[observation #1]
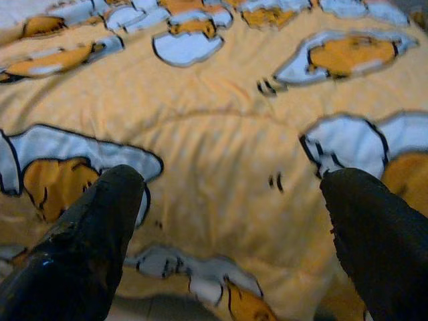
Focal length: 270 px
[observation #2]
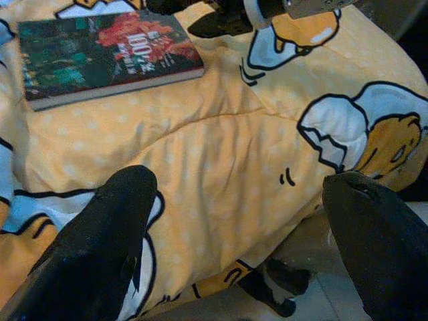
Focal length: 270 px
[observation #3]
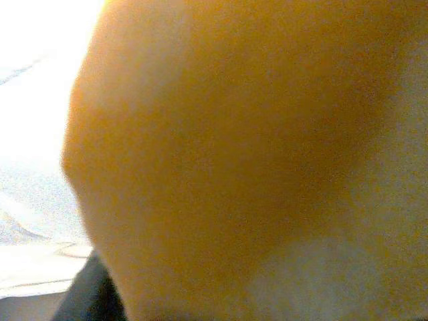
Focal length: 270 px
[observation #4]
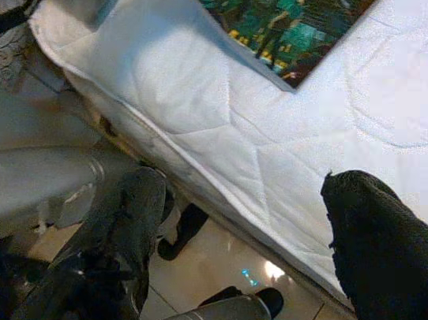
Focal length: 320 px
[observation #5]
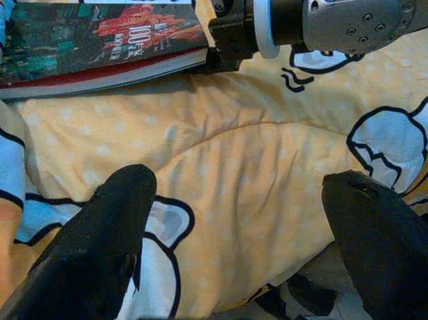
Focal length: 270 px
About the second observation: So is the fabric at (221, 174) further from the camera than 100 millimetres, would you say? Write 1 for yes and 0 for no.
1
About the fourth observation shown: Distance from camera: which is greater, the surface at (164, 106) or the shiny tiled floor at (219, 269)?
the shiny tiled floor at (219, 269)
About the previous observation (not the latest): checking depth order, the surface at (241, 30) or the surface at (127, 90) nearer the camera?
the surface at (241, 30)
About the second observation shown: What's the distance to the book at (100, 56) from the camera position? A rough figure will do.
333 millimetres
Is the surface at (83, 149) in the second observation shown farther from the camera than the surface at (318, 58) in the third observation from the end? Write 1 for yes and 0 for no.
1
